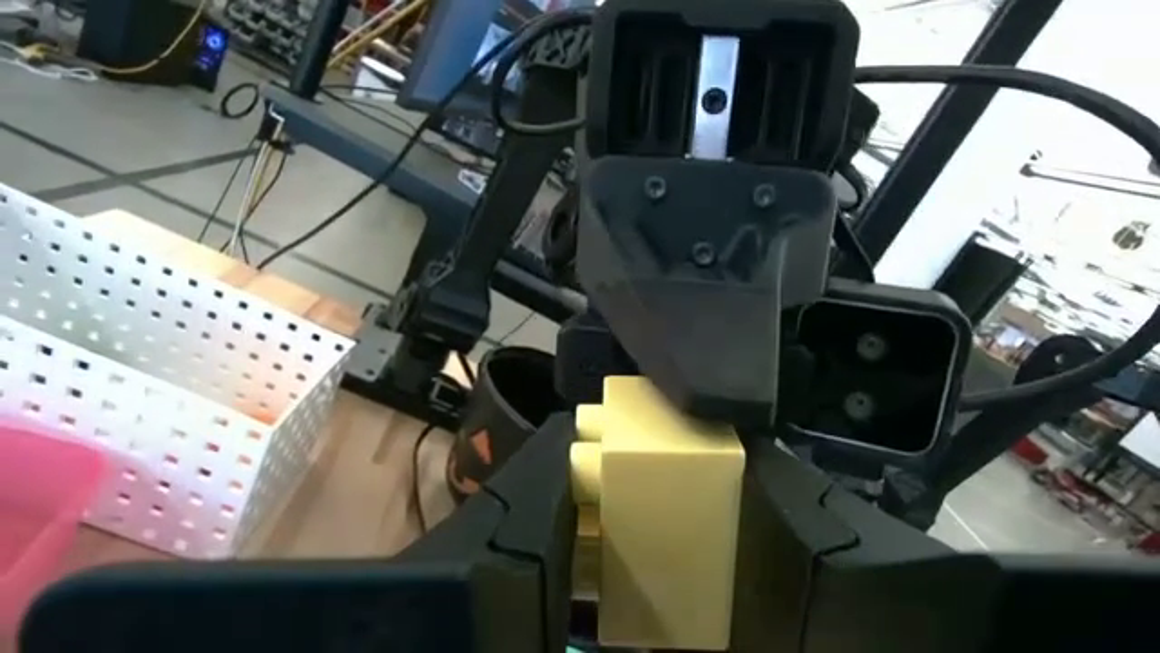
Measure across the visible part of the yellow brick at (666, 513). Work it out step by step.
Physical size: about 1.9 cm
Edge pixels: (601, 510), (738, 517)
Size in pixels = sqrt((738 - 601)^2 + (517 - 510)^2) = 137 px
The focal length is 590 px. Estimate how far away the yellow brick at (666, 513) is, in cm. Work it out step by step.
Depth = focal length * physical size / size in pixels = 590 * 1.9 / 137 = 8.2 cm
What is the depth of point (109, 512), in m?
0.36
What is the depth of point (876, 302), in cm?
17.0
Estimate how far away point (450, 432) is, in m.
0.65
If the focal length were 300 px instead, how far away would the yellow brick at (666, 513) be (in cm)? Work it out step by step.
Depth = focal length * physical size / size in pixels = 300 * 1.9 / 137 = 4.2 cm
